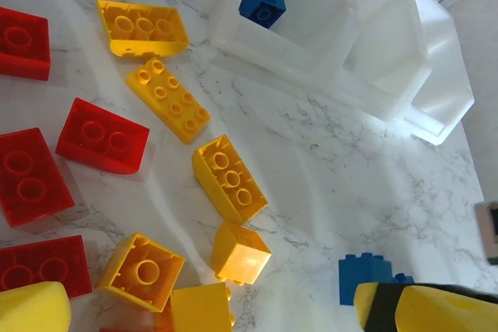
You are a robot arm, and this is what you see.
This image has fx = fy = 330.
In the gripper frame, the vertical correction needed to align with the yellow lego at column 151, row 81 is one inch up.
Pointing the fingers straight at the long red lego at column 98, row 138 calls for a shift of three inches left and zero inches up.
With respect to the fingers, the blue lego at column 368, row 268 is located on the right.
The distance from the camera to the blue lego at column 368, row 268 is eleven inches.
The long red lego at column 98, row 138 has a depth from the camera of eight inches.
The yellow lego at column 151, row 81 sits ten inches from the camera.
